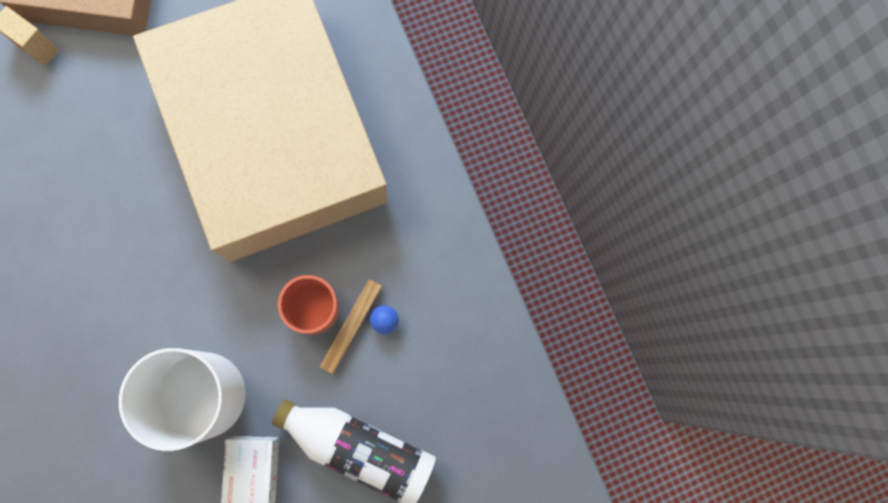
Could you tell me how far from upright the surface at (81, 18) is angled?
0 degrees
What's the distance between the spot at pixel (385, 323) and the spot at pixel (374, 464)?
15 centimetres
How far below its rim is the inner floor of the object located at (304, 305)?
5 centimetres
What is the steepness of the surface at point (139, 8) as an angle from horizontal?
90 degrees
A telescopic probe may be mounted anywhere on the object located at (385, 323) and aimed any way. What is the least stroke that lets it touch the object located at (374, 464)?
9 centimetres
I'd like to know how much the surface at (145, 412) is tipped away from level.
90 degrees
